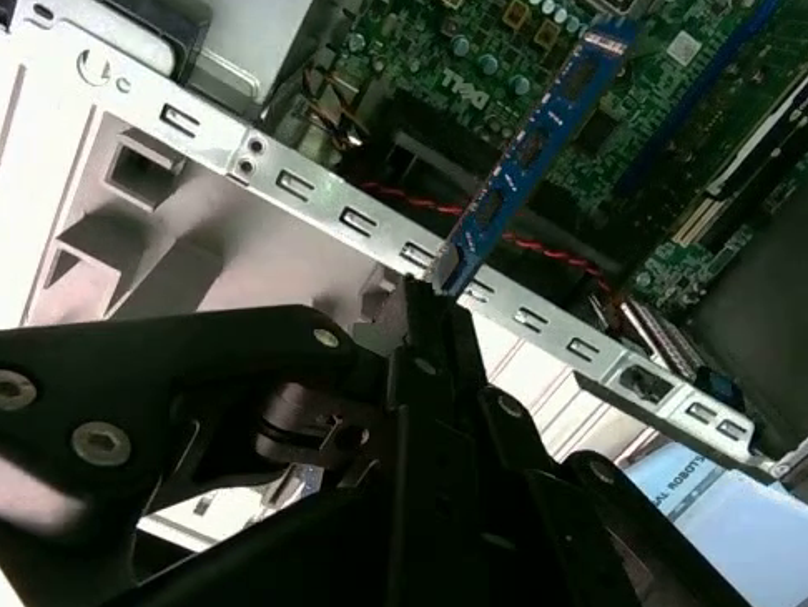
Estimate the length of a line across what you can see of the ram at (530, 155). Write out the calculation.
Physical size ≈ 7.1 cm
Endpoints: (439, 291), (623, 20)
Size in the image = sqrt((623 - 439)^2 + (291 - 20)^2) = 328 px
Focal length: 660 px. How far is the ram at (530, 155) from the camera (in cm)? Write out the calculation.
Distance from the camera = focal length * physical size / size in the image = 660 * 7.1 / 328 = 14.3 cm
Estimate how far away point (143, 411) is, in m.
0.08
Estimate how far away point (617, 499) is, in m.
0.12
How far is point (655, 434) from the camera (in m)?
0.45
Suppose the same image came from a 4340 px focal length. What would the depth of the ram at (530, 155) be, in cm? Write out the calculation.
Distance from the camera = focal length * physical size / size in the image = 4340 * 7.1 / 328 = 93.9 cm
